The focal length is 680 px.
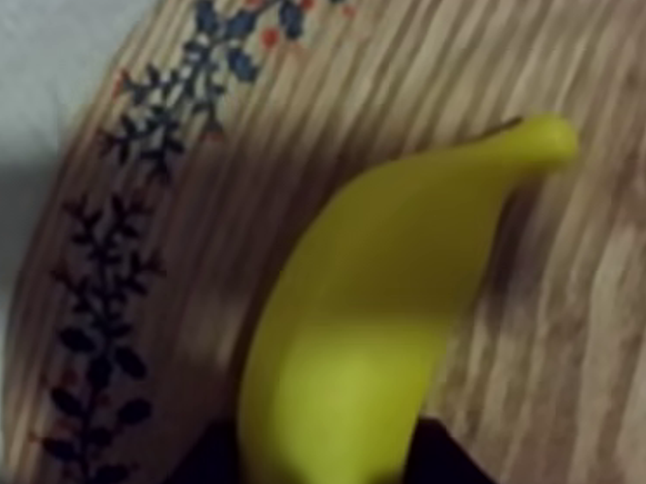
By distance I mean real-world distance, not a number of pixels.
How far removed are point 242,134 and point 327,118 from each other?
0.018 metres

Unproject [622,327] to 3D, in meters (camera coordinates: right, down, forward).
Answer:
(0.071, 0.020, 0.147)

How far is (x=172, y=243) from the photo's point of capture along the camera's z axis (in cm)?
14.3

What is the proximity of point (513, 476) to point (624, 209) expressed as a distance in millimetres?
68

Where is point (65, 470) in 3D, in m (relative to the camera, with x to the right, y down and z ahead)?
(-0.061, 0.054, 0.144)

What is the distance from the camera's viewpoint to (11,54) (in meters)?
0.149

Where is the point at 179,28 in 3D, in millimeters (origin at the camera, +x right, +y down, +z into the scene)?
(-31, -47, 141)

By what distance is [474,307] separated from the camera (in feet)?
0.481

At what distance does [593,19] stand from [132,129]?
0.108m

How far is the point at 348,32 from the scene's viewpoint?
142mm

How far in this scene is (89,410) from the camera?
5.66 inches

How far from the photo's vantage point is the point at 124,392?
0.473 ft

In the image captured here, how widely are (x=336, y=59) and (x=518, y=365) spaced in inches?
3.13

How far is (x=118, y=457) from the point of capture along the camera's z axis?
145 mm

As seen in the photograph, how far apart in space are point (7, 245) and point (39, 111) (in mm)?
33

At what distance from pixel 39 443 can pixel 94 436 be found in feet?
0.049

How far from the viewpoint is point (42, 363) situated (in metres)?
0.143

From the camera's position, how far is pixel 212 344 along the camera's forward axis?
0.466ft
